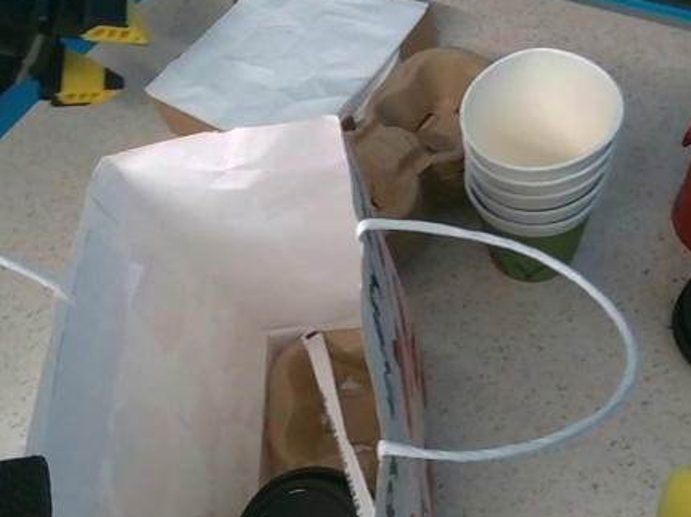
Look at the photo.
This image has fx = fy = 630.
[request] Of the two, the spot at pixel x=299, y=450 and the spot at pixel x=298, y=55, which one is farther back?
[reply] The spot at pixel x=298, y=55 is further away.
